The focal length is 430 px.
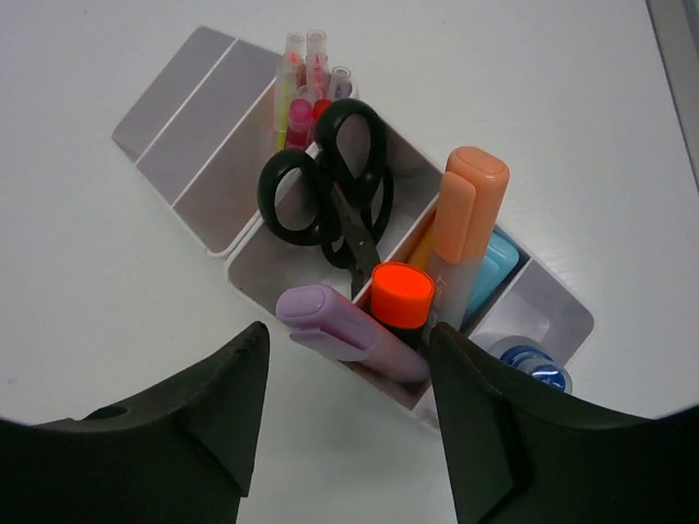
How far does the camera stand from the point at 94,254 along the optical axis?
0.332 metres

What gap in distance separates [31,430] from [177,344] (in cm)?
29.1

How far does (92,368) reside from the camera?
320 mm

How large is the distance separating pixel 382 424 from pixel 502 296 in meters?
0.136

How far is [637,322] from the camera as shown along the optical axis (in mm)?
269

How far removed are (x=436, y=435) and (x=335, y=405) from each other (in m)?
0.069

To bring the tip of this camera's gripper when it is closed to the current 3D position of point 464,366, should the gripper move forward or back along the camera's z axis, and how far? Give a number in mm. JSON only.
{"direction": "back", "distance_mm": 39}

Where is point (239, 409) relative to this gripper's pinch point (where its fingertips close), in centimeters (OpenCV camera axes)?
(-2.9, 1.5, -3.5)

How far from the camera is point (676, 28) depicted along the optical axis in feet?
0.975

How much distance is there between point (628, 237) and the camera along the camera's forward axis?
277 millimetres

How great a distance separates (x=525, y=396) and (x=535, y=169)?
0.245 m

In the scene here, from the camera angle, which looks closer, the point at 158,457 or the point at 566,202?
the point at 158,457

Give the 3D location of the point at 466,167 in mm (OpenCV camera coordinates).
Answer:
(38, -33, 146)

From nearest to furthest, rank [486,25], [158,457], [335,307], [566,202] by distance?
1. [158,457]
2. [335,307]
3. [566,202]
4. [486,25]

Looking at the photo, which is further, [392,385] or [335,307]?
[392,385]

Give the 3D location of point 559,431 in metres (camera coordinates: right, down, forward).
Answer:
(0.029, 0.024, 0.060)

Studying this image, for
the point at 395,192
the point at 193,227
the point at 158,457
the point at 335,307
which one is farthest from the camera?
the point at 395,192

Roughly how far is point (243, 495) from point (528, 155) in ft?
0.882

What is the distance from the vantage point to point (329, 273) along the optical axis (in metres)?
0.289

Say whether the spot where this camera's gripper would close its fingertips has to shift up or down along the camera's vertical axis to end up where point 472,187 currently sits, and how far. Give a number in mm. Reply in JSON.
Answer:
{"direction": "up", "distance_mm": 50}

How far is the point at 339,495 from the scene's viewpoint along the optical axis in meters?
0.282

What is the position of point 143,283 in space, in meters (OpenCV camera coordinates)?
(-0.160, 0.014, 0.323)

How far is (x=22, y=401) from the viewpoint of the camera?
325mm

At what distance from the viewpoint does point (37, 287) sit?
0.336 meters

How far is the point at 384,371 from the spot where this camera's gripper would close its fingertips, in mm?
47

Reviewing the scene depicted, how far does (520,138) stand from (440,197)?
172mm

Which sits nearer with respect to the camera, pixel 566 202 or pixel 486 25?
pixel 566 202
